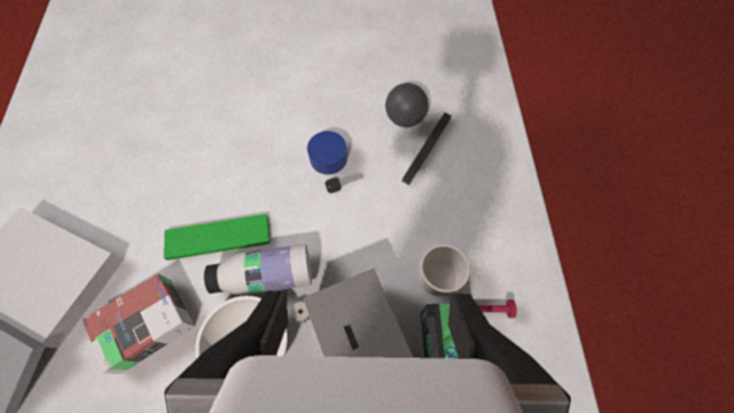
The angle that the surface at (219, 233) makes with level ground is 0°.
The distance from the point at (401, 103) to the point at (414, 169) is 7.9 cm.
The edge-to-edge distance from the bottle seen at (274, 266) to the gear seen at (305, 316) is 1.4 cm.
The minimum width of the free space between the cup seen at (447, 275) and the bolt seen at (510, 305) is 1.8 cm.
